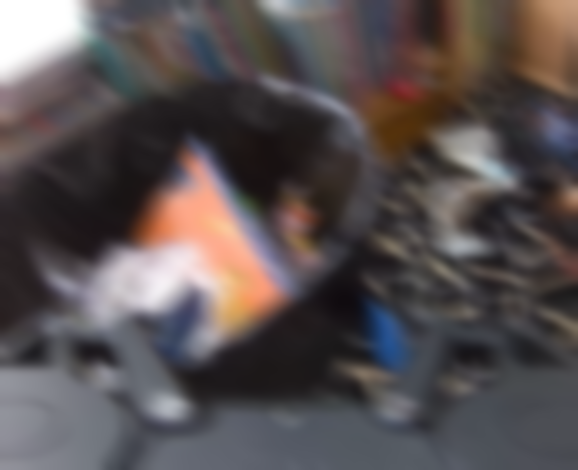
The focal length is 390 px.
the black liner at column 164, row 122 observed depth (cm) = 31
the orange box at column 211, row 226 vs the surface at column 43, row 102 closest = orange box at column 211, row 226
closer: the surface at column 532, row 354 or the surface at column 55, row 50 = surface at column 532, row 354
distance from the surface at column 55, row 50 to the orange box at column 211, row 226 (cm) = 24
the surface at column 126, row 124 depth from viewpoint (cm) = 30
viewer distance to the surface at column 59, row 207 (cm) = 27
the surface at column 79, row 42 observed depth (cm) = 29
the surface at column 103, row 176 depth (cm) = 29
